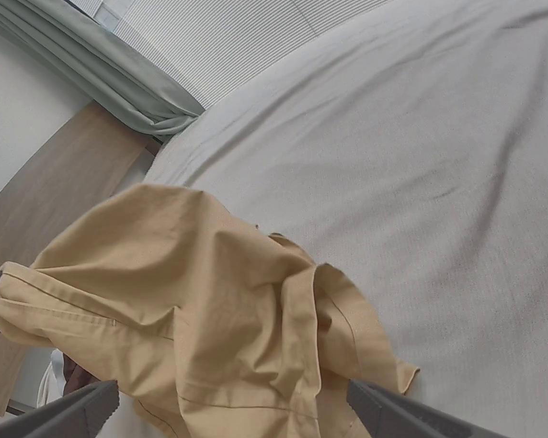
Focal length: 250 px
What's the spatial distance between the surface at (159, 81) and the surface at (306, 334)?
A. 218.6 inches
B. 107.4 inches
C. 444.8 inches
D. 52.8 inches
-> D
How far into the scene is the surface at (385, 102), counting from the camera?
A. 62.7 inches
B. 29.1 inches
C. 13.5 inches
-> C
So how far is the surface at (217, 382) from the surface at (385, 102)?
A. 24.0 inches
B. 6.6 inches
C. 15.6 inches
D. 10.2 inches
-> C
Next: the surface at (212, 295) or the surface at (11, 182), which is closer to the camera?
A. the surface at (11, 182)
B. the surface at (212, 295)
-> B
Relative to the camera, is the surface at (250, 78) farther off than the surface at (306, 334)?
A. No
B. Yes
-> B
